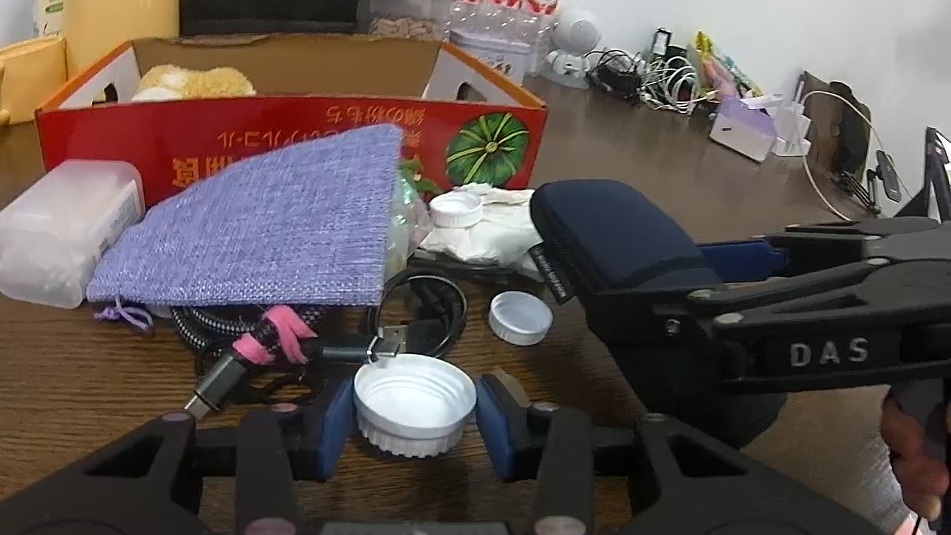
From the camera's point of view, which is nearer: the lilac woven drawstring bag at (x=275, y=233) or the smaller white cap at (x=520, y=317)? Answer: The lilac woven drawstring bag
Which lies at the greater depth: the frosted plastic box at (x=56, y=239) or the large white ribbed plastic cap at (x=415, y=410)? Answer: The frosted plastic box
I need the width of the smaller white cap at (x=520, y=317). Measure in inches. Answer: 1.2 in
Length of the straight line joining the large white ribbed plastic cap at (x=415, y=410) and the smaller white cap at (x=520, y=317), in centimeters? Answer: 10.3 cm
